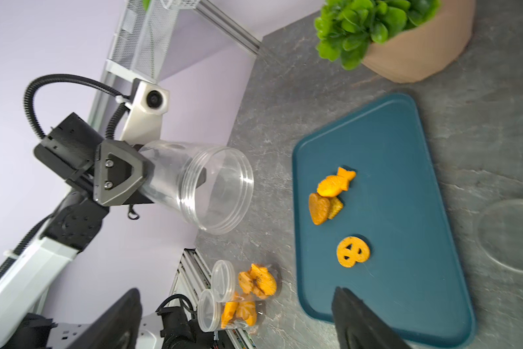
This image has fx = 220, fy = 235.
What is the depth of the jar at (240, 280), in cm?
42.4
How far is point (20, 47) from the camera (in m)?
0.502
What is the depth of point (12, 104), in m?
0.511
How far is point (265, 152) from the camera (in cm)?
57.2
